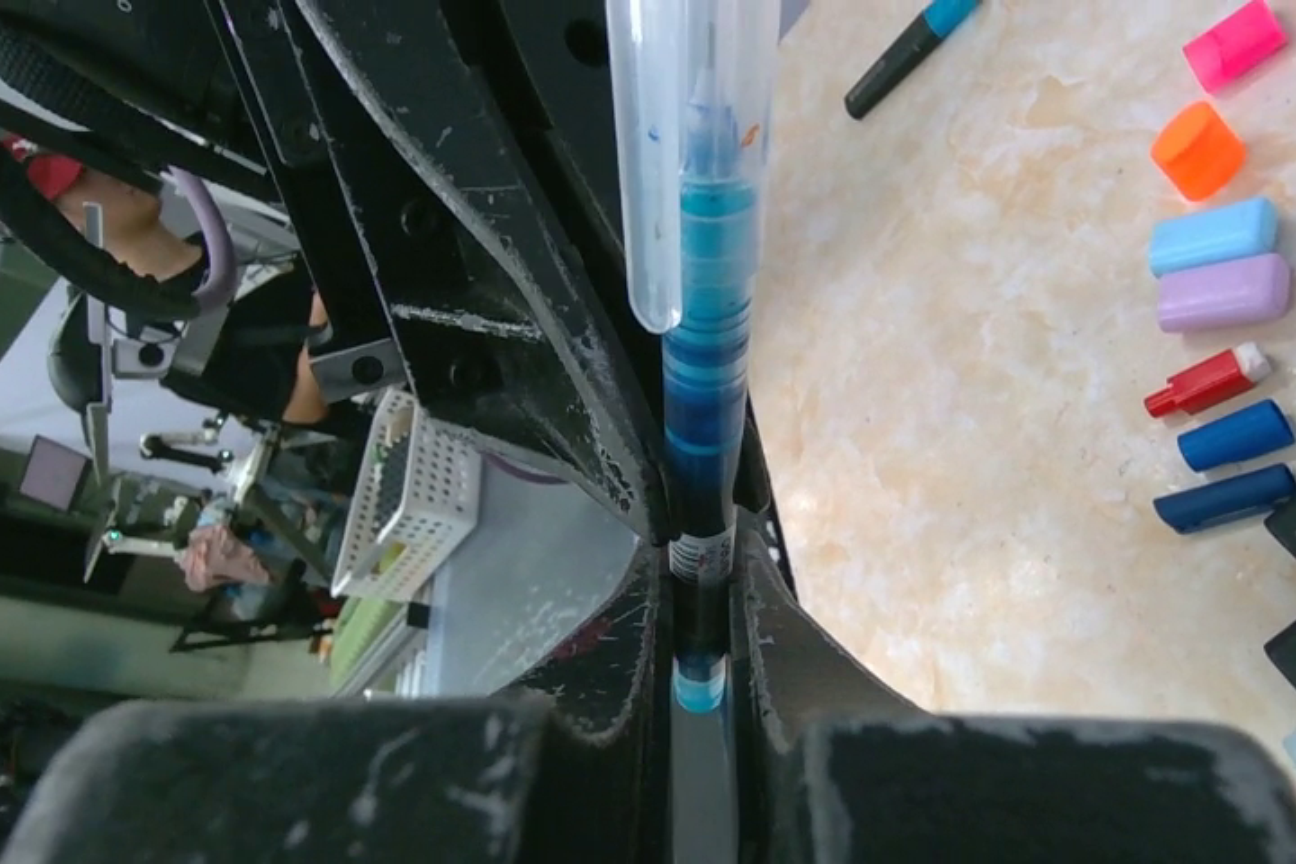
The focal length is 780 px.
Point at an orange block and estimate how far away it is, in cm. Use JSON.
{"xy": [1199, 148], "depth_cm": 29.3}
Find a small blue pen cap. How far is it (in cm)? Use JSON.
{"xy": [1242, 495], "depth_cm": 25.5}
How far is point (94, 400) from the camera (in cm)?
64.8
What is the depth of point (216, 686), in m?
4.056
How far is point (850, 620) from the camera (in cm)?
38.3
